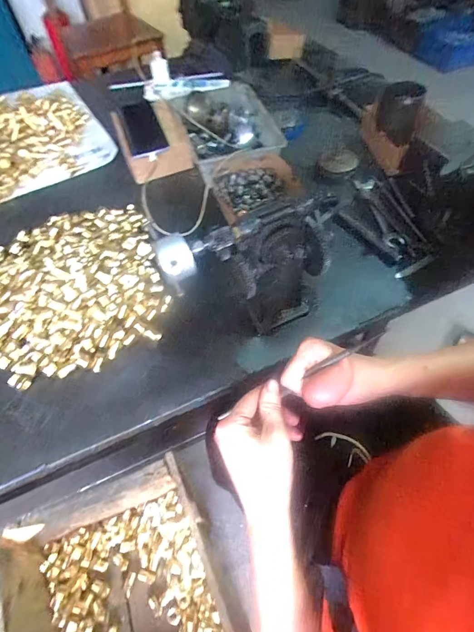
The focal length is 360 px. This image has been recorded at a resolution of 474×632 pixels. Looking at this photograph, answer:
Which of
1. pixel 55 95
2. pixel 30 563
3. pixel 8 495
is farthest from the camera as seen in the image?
pixel 55 95

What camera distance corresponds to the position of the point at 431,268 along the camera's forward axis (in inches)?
22.15

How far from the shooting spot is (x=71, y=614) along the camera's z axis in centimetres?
48.1

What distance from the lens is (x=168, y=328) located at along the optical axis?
1.666ft

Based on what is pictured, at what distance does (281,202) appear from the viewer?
408mm

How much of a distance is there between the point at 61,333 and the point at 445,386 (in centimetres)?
47.9

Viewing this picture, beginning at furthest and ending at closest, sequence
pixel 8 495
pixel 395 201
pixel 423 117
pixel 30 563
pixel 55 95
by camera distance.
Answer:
pixel 55 95
pixel 423 117
pixel 395 201
pixel 30 563
pixel 8 495

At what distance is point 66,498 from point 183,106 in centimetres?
72.2

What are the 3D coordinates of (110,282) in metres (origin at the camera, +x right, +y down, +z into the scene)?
(-0.187, -0.050, 0.530)

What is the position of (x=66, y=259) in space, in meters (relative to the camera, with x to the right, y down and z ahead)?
(-0.260, -0.087, 0.549)

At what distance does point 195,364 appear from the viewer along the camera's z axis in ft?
1.607

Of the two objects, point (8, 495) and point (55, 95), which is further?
point (55, 95)

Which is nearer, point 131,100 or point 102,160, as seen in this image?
point 102,160

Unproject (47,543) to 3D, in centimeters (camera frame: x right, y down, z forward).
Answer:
(-27.4, 32.8, 51.7)

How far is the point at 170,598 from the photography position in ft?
1.617

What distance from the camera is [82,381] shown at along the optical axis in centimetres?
46.9

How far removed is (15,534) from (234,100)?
841mm

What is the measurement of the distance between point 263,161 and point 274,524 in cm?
59.1

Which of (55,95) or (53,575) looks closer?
(53,575)

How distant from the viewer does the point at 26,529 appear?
0.443 m

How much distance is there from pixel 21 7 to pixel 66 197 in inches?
68.75

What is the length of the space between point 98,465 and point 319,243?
0.386m

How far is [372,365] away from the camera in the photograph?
341mm
